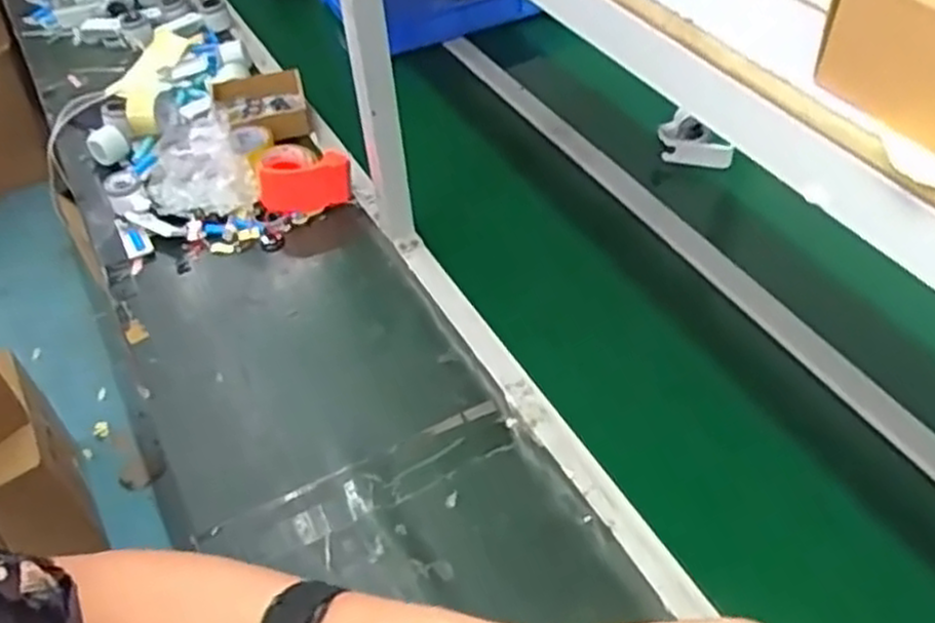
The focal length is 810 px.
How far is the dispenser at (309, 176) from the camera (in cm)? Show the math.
Edges: (257, 180), (351, 180)
Physical size ≈ 15.0 cm
Apparent size = 351 − 257 = 94 px
Distance = focal length × physical size ÷ apparent size = 810 × 15.0 ÷ 94 = 129.3 cm
